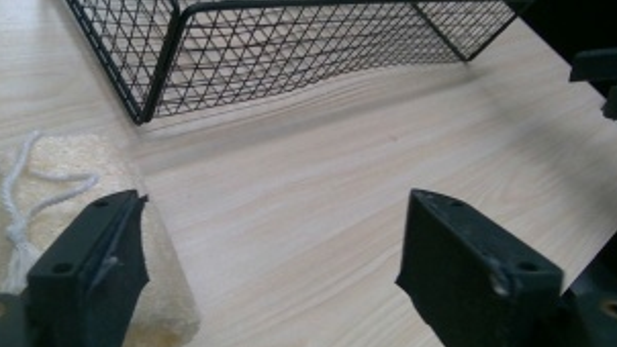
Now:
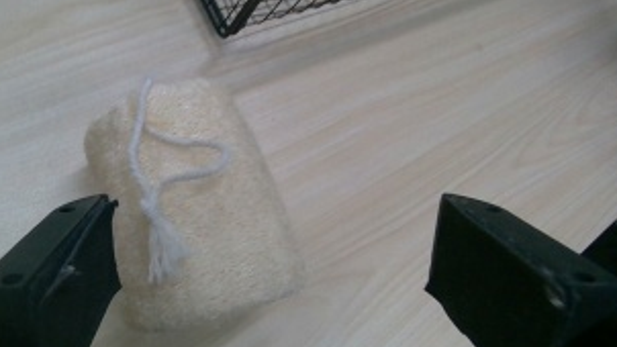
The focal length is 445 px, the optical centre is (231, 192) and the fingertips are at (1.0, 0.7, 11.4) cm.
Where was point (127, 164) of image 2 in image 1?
[2, 197]
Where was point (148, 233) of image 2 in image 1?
[10, 256]
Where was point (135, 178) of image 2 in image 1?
[6, 207]
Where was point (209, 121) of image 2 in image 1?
[92, 164]
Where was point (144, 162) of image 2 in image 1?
[20, 196]
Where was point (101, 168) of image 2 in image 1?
out of view
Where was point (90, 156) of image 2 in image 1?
out of view
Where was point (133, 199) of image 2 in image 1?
[3, 229]
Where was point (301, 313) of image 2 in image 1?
out of view
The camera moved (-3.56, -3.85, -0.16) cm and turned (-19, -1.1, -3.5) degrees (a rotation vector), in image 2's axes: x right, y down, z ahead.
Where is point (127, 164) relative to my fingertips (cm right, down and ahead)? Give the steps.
In image 1: (2, 197)
Lens distortion: small
Corrected for the turn = (2, 197) rotated by (19, 1.1, 3.5) degrees = (5, 30)
Shift in y = 30 - 164 = -134 px
Pixels from centre = 30 - 192 = -162 px
Depth = (focal length * move down - pixels from centre * move ahead) / shift = (445 * (-3.85) - (-162) * (-0.16)) / (-134) = (-1713.25 - 25.92) / (-134) = -1739.17 / (-134) = 13.0 cm
Right of the camera = (x - centre x) * depth / focal length = (127 - 231) * 13.0 / 445 = -3.0 cm
Down from the camera = (y - centre y) * depth / focal length = (164 - 192) * 13.0 / 445 = -0.8 cm
From the fingertips = (right, down, depth) - fingertips = (-3.0, -0.8, 13.0) - (1.0, 0.7, 11.4) = (-4.0, -1.5, 1.6) cm
Between the fingers? no
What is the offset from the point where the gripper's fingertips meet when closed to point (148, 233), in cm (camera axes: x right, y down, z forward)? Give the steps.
In image 1: (10, 256)
Lens distortion: small
Corrected for the turn = (10, 256) rotated by (19, 1.1, 3.5) degrees = (19, 94)
Shift in y = 94 - 233 = -139 px
Pixels from centre = 94 - 192 = -98 px
Depth = (focal length * move down - pixels from centre * move ahead) / shift = (445 * (-3.85) - (-98) * (-0.16)) / (-139) = (-1713.25 - 15.68) / (-139) = -1728.93 / (-139) = 12.4 cm
Right of the camera = (x - centre x) * depth / focal length = (148 - 231) * 12.4 / 445 = -2.3 cm
Down from the camera = (y - centre y) * depth / focal length = (233 - 192) * 12.4 / 445 = 1.1 cm
From the fingertips = (right, down, depth) - fingertips = (-2.3, 1.1, 12.4) - (1.0, 0.7, 11.4) = (-3.3, 0.4, 1.0) cm
Between the fingers? maybe
